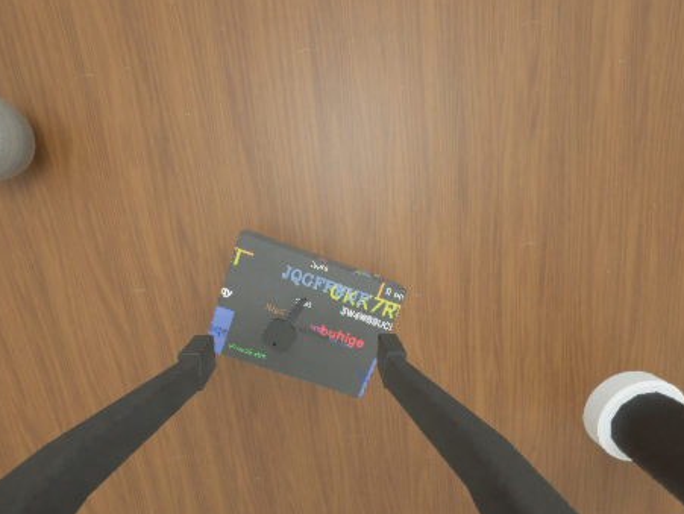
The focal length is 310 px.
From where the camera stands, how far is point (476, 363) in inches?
12.40

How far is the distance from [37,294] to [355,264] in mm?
292

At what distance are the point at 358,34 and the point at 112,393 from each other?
1.295 ft

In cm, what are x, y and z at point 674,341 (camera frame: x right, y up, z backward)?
(32.9, -8.5, -32.6)

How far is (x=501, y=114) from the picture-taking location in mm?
272

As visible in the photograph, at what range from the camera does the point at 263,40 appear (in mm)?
248

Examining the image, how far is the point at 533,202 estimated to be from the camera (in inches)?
11.36

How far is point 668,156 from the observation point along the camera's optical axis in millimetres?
290

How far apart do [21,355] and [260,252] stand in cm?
25.6

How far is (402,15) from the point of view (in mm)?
253

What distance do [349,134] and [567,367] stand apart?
0.313 metres

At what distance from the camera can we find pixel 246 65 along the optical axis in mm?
250

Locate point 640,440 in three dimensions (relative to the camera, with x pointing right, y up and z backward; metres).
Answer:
(0.262, -0.162, -0.286)

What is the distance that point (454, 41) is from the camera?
259 mm

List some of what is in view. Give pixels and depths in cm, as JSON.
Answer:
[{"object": "key", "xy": [282, 331], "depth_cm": 26.6}, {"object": "box", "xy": [322, 322], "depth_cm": 27.1}]

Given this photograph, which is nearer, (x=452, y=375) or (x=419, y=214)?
(x=419, y=214)

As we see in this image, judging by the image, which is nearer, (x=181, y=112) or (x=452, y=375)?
(x=181, y=112)
